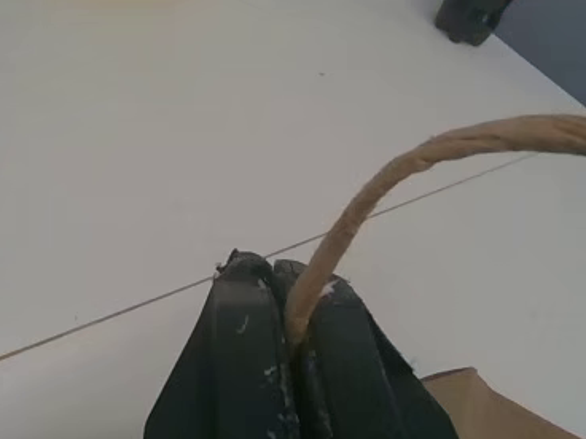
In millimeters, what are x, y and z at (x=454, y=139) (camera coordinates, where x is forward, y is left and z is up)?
(72, -18, 9)

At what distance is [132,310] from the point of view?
31.5cm

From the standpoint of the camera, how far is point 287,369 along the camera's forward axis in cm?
6.8

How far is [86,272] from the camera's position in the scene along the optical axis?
32.1 cm

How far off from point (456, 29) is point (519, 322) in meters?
0.375

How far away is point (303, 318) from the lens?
74 millimetres

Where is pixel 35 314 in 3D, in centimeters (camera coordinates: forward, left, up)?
(29.4, 12.5, -4.6)

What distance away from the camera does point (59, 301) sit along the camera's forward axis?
0.994 ft

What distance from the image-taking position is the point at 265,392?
63 millimetres

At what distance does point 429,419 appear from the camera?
0.066 metres

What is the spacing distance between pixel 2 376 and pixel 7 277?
5.5 cm

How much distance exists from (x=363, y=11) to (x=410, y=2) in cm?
8.6

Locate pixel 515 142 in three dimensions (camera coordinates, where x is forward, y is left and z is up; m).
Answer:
(0.069, -0.023, 0.008)

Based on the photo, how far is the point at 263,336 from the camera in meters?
0.070

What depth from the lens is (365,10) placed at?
67.1 cm
